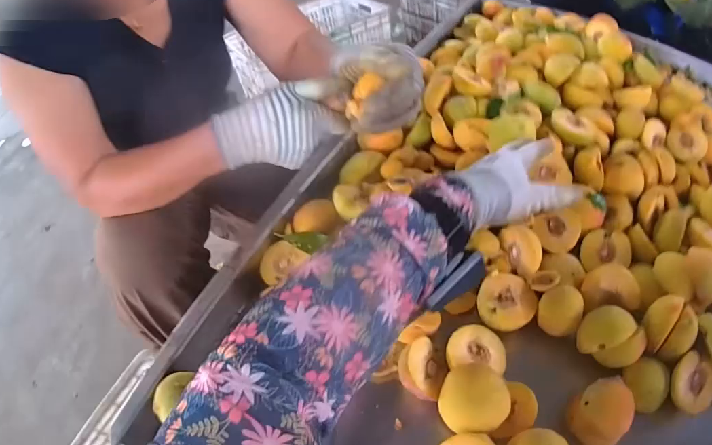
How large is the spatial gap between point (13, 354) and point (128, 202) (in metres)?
1.05

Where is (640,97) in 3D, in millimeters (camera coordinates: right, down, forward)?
(419, -199, 498)

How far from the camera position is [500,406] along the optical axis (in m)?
0.32

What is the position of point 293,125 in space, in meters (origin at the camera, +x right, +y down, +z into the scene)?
(-0.063, -0.100, 0.416)

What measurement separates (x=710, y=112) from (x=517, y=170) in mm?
431

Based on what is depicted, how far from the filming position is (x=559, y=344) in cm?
40.1

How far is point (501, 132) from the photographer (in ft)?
1.55

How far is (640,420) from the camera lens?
0.30 meters

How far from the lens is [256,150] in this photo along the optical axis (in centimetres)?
43.0

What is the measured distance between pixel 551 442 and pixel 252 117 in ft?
1.35

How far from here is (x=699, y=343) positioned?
12.04 inches

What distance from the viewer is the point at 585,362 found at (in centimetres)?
39.7

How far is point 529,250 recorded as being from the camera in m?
0.42

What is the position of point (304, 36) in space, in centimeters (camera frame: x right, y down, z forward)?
(-7.4, -27.4, 56.6)

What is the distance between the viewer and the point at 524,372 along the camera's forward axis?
40.2 centimetres
